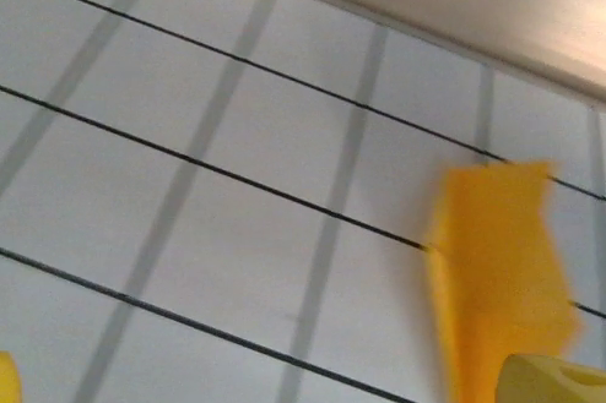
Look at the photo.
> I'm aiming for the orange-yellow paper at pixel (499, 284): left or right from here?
right
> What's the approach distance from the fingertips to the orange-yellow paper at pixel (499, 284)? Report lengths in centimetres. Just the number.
17.4
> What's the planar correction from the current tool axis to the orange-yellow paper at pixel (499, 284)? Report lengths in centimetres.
15.0 to the right; 10.5 down
